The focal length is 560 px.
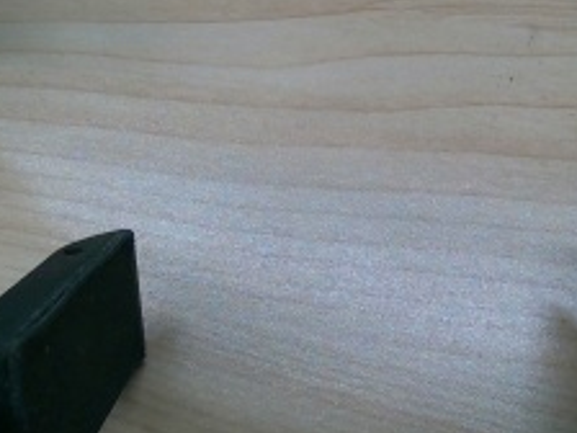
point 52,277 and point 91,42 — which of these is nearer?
point 52,277

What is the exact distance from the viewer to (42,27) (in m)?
0.144

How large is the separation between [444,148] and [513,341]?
0.143ft

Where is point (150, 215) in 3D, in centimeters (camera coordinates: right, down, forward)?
(-2.8, 0.0, 11.6)

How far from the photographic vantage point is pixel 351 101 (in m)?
0.128

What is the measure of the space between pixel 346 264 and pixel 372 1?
74 mm

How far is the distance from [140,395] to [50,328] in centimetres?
3.9

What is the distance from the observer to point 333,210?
11.4cm

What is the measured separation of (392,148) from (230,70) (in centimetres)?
4.3

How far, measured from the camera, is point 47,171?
123 mm

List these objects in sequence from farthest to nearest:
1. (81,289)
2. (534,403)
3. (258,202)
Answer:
(258,202) > (534,403) > (81,289)

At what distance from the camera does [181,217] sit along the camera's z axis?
0.379 ft

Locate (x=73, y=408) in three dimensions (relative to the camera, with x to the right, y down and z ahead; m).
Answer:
(-0.026, 0.023, 0.068)

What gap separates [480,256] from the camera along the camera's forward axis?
10.7 cm

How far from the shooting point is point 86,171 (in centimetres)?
12.2

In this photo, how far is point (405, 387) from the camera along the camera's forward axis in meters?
0.096

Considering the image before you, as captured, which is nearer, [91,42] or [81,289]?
[81,289]

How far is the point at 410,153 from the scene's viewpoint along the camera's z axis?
0.120 meters

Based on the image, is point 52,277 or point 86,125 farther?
point 86,125

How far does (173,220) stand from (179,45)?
1.92 inches

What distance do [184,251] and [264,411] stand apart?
0.035 metres

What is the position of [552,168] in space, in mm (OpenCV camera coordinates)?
(56, -10, 116)

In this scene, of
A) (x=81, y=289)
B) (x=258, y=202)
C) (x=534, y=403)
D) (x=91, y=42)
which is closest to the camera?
(x=81, y=289)
